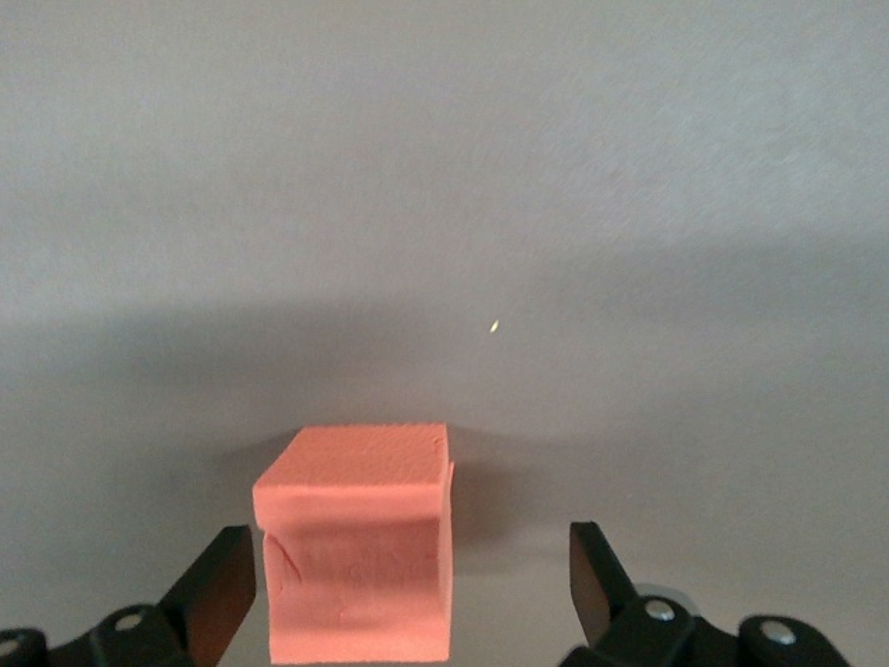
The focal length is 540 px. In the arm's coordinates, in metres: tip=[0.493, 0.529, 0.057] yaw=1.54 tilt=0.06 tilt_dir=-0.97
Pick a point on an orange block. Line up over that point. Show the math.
Orange block: pixel (359, 556)
Going straight down, the gripper lands at: (412, 531)
Gap right in the picture ≈ -0.015 m
Gap up in the picture ≈ -0.003 m
Picture right, in the arm's axes = (cos(yaw), sin(yaw)) = (cos(1.54), sin(1.54)) = (0.031, 1.000)
Picture up, in the arm's axes = (-sin(yaw), cos(yaw)) = (-1.000, 0.031)
Move = gap right · picture right + gap up · picture up = -0.015 · (0.031, 1.000) + (-0.003) · (-1.000, 0.031) = (0.003, -0.015) m
New position = tip + move = (0.493, 0.529) + (0.003, -0.015) = (0.496, 0.514) m
Length of the move = √(0.003² + (-0.015)²) = 0.015 m
Lined up to begin with (within 0.02 m)? 0.015 < 0.02, so yes
